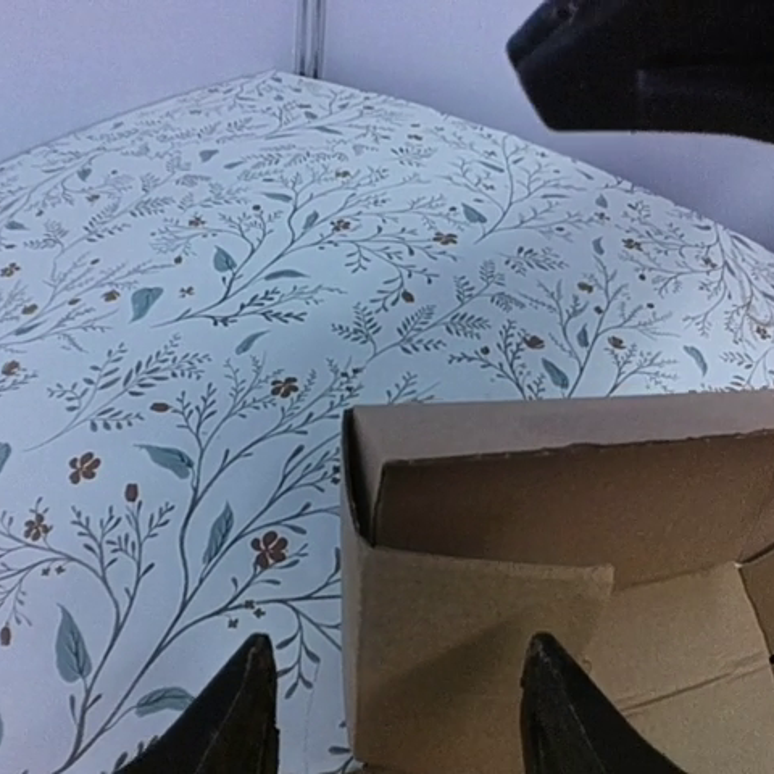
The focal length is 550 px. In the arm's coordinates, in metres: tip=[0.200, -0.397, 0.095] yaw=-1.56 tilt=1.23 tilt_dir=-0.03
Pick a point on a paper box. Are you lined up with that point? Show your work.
Paper box: at (582, 534)
Going straight down, the gripper lands at: (389, 691)
Error right in the picture: about 0.070 m
Error up in the picture: about 0.062 m
Picture right, in the arm's axes = (cos(yaw), sin(yaw)) = (cos(-1.56), sin(-1.56)) = (0.011, -1.000)
Picture up, in the arm's axes = (-sin(yaw), cos(yaw)) = (1.000, 0.011)
Move = error right * picture right + error up * picture up = 0.070 * (0.011, -1.000) + 0.062 * (1.000, 0.011) = (0.063, -0.069) m
Goal = tip + move = (0.200, -0.397) + (0.063, -0.069) = (0.263, -0.466) m
Distance to move = sqrt(0.063^2 + (-0.069)^2) = 0.093 m
Lined up (within 0.02 m)? 0.093 >= 0.02, so no
